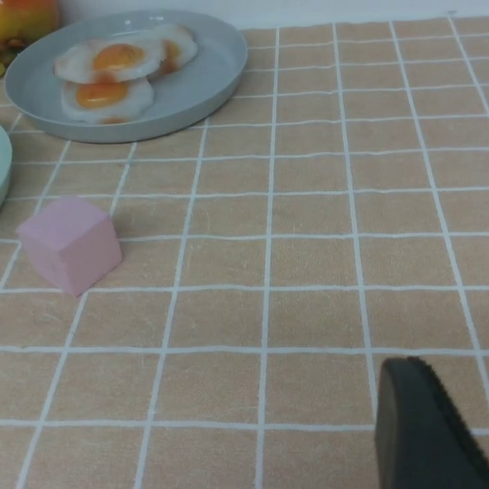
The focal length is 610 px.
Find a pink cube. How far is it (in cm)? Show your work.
Location: (69, 242)
Edge pixels: (47, 205), (97, 281)
Size in the image = sqrt((97 - 47)^2 + (281 - 205)^2) = 91 px
Actual size ≈ 4.7 cm
Depth = focal length * actual size / size in the image = 610 * 4.7 / 91 = 31.5 cm
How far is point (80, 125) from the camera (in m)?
0.41
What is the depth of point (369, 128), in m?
0.42
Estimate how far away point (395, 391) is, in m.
0.10
